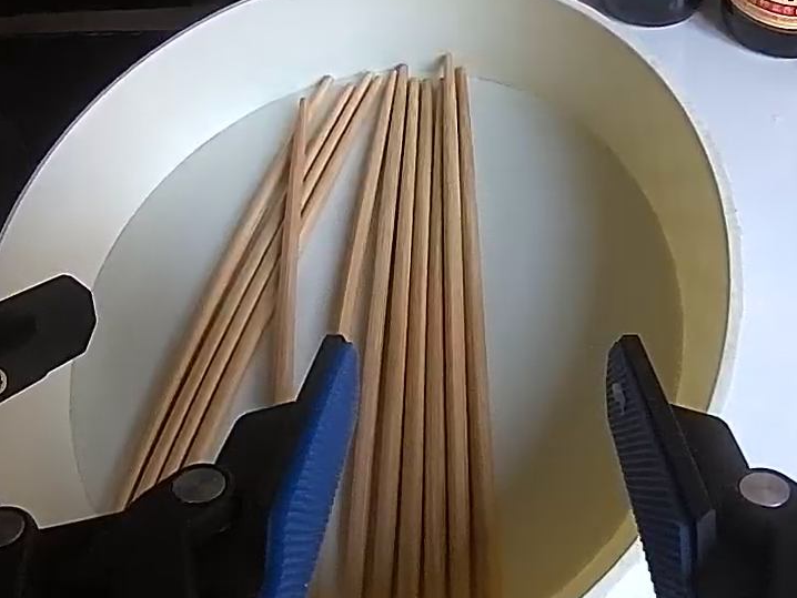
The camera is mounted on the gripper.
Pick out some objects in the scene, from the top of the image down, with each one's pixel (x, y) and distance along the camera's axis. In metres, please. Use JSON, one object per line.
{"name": "wooden chopstick", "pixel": [262, 201], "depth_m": 0.292}
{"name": "wooden chopstick", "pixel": [256, 264], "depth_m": 0.274}
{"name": "wooden chopstick", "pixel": [284, 333], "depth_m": 0.254}
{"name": "wooden chopstick", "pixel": [195, 441], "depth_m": 0.232}

